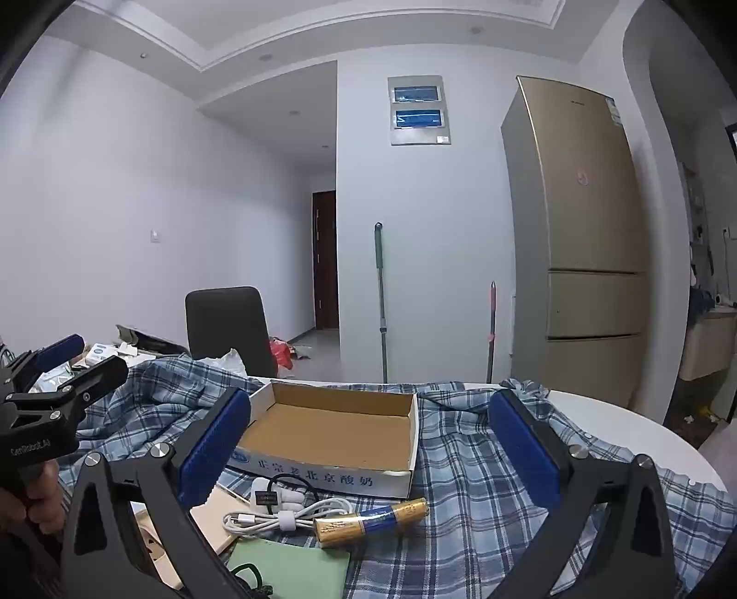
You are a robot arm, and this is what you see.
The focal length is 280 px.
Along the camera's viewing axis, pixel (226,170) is 218.6cm out.
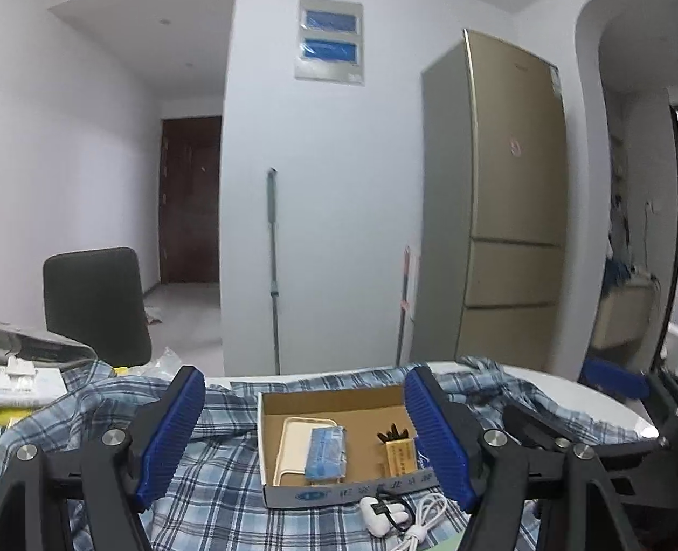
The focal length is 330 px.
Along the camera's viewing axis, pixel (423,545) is 23.5cm out.
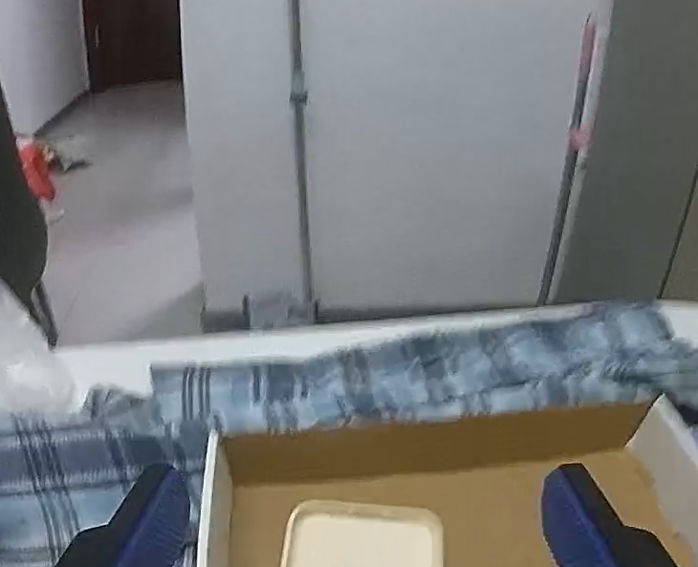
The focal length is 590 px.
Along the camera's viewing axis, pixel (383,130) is 129.6cm out.
